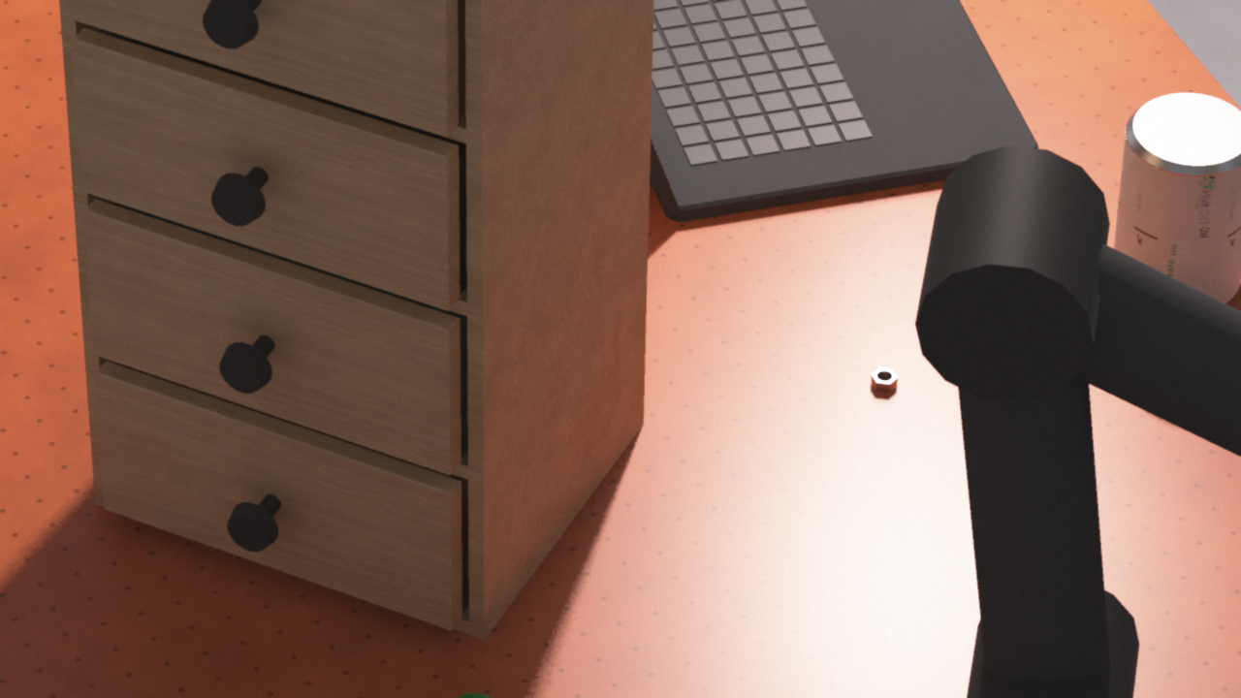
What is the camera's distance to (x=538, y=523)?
104.37 inches

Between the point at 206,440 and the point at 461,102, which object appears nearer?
the point at 461,102

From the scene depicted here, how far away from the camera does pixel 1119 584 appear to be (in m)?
2.668

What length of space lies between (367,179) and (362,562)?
0.851 feet

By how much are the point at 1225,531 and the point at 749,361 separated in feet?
0.950

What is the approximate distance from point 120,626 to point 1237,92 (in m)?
1.795

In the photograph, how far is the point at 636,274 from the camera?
2.676 m

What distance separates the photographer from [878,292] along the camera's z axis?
2.851m

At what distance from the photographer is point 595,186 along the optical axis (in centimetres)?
257.7

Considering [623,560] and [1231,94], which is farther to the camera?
[1231,94]

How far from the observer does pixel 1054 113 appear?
2981 mm

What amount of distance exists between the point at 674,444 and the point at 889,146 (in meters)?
0.284

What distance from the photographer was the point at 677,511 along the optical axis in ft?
8.880

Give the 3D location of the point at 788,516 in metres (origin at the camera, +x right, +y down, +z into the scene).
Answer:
(0.091, 0.091, 2.705)

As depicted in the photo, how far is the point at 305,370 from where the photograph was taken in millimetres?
2548

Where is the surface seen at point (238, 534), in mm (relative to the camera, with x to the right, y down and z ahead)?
(-200, 97, 2604)

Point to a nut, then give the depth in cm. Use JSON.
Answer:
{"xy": [884, 375], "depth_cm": 279.1}

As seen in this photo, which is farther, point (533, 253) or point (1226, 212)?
point (1226, 212)
